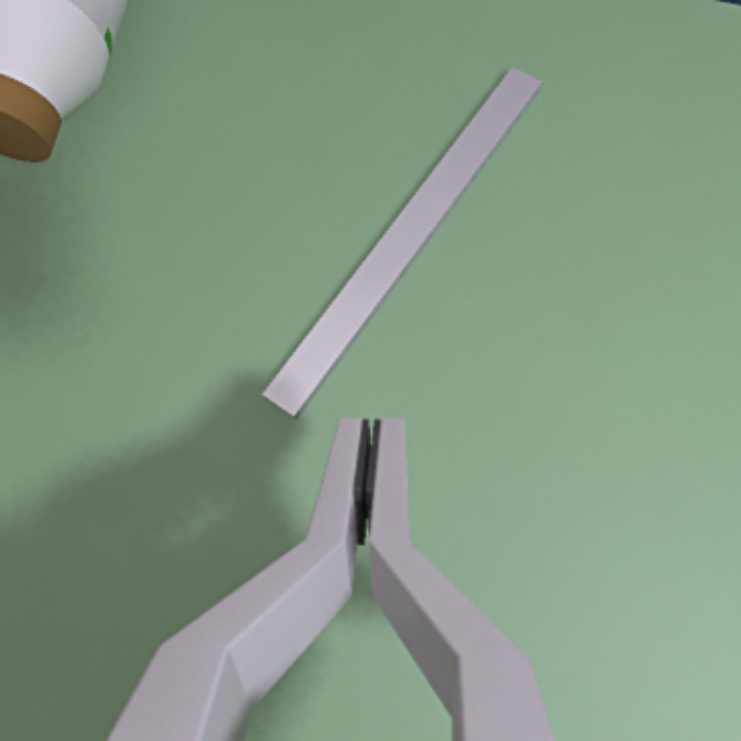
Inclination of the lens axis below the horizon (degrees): 72 deg
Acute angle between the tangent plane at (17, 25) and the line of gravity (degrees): 54 deg
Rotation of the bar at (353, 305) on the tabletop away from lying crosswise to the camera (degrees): 54 deg
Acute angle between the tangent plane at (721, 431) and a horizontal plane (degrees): 0 deg
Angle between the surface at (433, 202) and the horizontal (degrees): 1 deg
